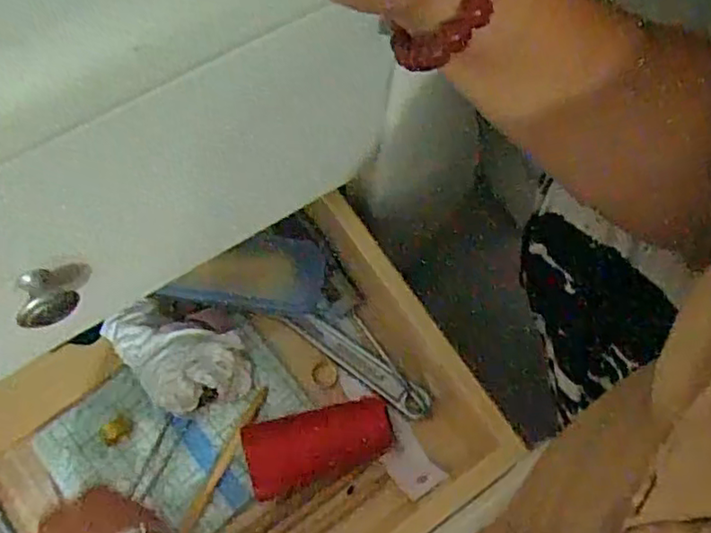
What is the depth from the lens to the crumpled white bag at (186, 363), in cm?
43.8
